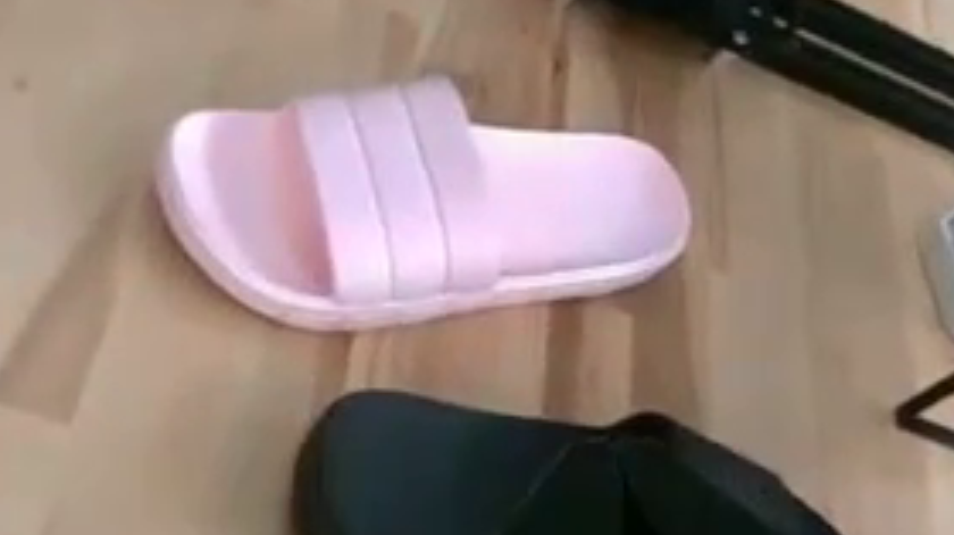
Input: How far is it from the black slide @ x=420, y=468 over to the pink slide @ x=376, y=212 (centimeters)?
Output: About 10.3 cm.
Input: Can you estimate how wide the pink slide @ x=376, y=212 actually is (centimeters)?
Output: I'd put it at 9.8 cm.
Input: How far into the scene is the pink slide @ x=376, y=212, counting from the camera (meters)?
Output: 0.440 m.
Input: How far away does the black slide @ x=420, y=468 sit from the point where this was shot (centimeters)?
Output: Maybe 41.6 cm.
